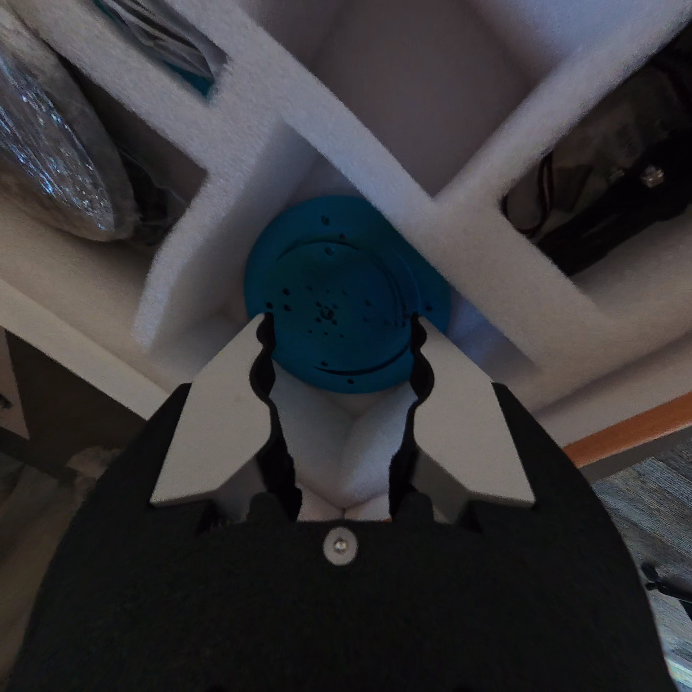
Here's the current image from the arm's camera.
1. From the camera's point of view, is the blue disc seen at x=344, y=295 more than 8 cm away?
Yes
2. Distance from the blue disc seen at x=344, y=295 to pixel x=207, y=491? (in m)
Best guess: 0.123 m.
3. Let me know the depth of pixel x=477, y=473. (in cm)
It's roughly 6.5 cm from the lens.
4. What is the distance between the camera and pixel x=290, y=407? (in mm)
It's 183 mm away.
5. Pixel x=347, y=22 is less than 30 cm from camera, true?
Yes
